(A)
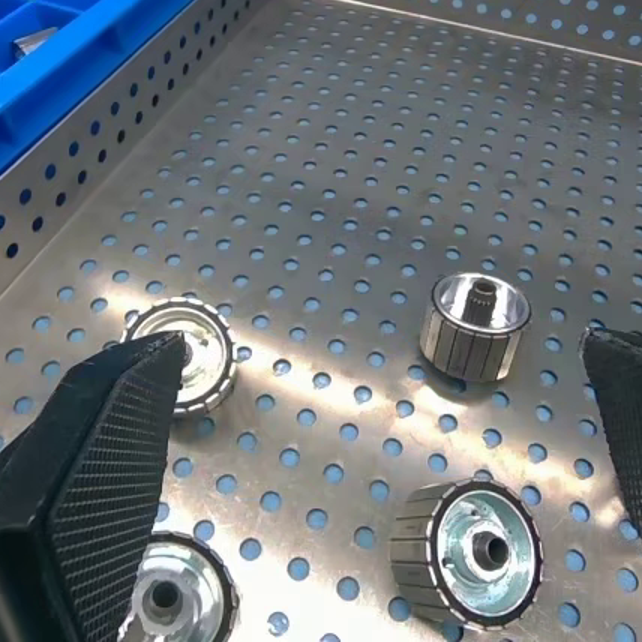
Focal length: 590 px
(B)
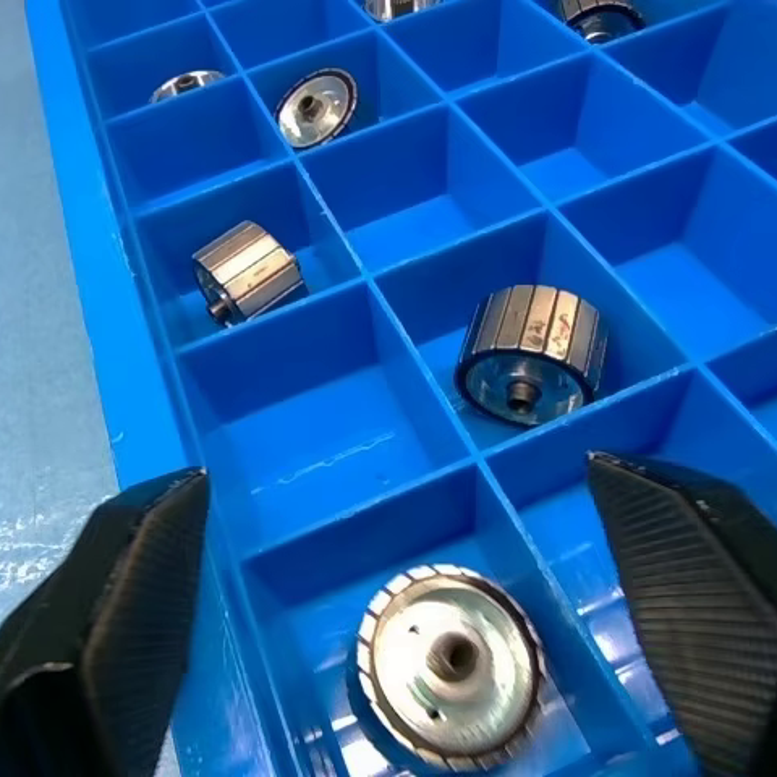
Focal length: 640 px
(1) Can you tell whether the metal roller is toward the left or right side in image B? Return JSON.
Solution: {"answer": "right"}
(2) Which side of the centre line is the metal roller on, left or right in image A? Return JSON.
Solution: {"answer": "right"}
